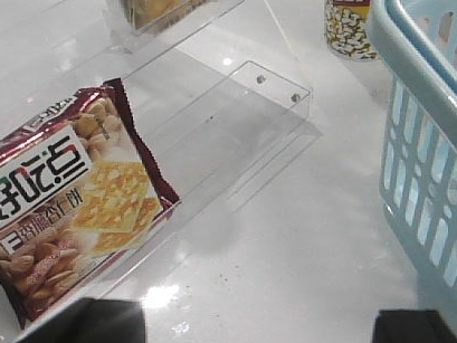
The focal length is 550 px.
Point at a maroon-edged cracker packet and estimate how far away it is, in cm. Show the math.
Pixel: (70, 192)
Endpoints: (14, 131), (106, 263)
Size in pixels = sqrt((106 - 14)^2 + (263 - 131)^2) = 161 px
Actual size ≈ 11.5 cm
Distance = focal length * actual size / size in pixels = 550 * 11.5 / 161 = 39.3 cm
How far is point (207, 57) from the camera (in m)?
0.612
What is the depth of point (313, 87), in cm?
57.8
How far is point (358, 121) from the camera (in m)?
0.546
